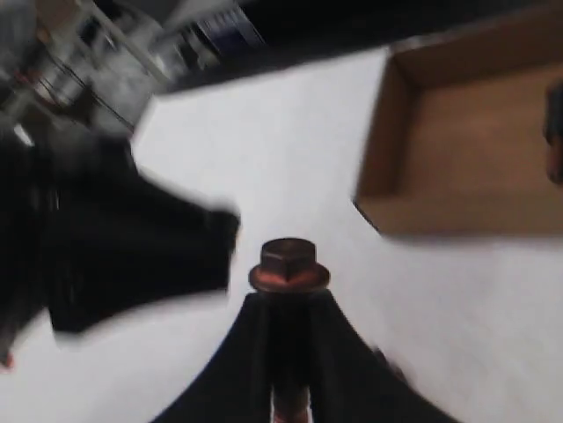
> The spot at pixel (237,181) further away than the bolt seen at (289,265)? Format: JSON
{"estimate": true}
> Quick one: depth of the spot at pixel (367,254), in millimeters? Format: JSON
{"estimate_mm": 440}
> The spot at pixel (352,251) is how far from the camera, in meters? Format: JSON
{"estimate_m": 0.456}
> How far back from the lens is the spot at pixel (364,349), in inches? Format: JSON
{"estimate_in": 3.4}
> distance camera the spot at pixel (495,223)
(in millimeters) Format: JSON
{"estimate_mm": 356}
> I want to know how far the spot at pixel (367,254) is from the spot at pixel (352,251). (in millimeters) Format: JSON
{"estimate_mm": 20}
